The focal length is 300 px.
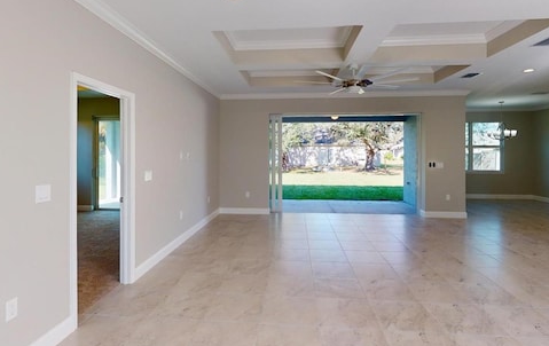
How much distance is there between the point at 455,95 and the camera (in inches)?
239

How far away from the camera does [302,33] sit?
3.70 metres

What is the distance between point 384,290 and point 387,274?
17.4 inches

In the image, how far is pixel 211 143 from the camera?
6.37 m

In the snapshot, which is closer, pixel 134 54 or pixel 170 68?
pixel 134 54

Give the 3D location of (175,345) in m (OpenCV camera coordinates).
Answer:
(-0.70, 1.25, 2.38)

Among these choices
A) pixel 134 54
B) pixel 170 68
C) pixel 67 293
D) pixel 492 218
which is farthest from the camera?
pixel 492 218

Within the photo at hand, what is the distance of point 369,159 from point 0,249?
47.7 feet

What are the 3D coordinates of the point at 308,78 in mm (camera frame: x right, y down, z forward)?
(671, -1796, 5526)

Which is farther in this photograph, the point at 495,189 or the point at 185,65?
the point at 495,189

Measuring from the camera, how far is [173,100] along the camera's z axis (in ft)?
14.4

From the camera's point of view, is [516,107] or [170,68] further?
[516,107]

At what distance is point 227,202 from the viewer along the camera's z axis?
709 cm

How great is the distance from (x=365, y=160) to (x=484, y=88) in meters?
9.44

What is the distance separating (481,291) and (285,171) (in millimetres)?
12829

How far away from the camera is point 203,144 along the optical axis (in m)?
5.82

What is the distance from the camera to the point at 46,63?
2224mm

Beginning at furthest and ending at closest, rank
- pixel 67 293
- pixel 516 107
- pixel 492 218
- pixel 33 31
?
pixel 516 107
pixel 492 218
pixel 67 293
pixel 33 31

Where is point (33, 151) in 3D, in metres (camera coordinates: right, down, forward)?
(-1.59, -0.15, 2.17)

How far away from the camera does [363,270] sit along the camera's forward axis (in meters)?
3.63

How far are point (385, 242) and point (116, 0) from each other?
180 inches

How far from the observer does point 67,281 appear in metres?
2.56

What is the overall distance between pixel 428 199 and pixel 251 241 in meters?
4.06
